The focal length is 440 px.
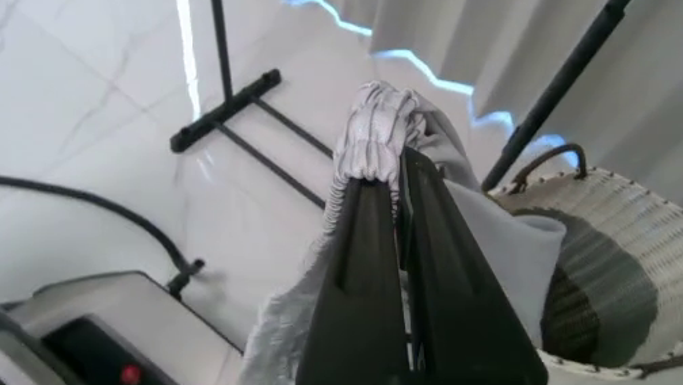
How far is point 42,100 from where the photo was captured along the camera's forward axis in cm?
122.4

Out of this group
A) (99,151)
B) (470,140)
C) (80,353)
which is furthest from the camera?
(470,140)

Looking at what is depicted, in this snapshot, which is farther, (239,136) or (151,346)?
(239,136)

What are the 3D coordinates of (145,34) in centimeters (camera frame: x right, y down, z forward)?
(-63.3, -51.2, 141.1)

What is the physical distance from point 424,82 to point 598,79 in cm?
52.7

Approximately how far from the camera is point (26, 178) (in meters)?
1.088

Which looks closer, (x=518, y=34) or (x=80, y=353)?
(x=80, y=353)

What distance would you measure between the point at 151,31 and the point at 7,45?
0.405 metres

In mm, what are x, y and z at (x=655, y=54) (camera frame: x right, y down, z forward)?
(755, -330, 1009)

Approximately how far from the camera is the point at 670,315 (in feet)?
2.412

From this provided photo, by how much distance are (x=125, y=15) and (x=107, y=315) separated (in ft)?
3.699

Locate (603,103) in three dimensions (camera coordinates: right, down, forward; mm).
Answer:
(721, -243, 1168)

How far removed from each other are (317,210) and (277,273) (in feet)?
0.639

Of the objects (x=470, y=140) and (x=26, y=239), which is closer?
(x=26, y=239)

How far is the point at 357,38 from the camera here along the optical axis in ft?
5.019

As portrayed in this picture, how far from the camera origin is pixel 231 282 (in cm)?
103.1

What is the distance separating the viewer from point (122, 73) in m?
1.316

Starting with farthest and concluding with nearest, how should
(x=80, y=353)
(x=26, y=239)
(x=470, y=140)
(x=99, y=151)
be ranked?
(x=470, y=140)
(x=99, y=151)
(x=26, y=239)
(x=80, y=353)

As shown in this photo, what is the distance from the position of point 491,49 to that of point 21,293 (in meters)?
1.336

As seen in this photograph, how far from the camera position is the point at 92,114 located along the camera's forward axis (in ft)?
4.024

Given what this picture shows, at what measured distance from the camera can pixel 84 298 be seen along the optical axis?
2.398ft

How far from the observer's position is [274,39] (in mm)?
1486

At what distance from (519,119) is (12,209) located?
54.30 inches
